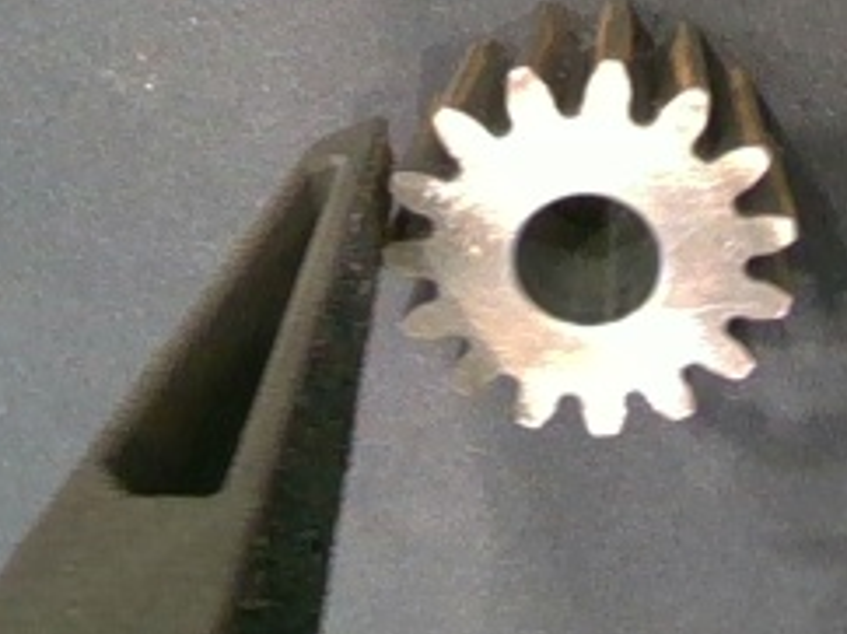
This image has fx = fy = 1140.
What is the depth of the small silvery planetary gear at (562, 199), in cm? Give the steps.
Real span ≈ 3.9 cm
Endpoints: (429, 121), (764, 318)
Apparent span = √((764 - 429)² + (318 - 121)²) = 389 px
Depth = focal length · real span / apparent span = 1140 · 3.9 / 389 = 11.4 cm
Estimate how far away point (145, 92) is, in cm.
13.5
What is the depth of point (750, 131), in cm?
11.4
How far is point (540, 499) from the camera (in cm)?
15.8
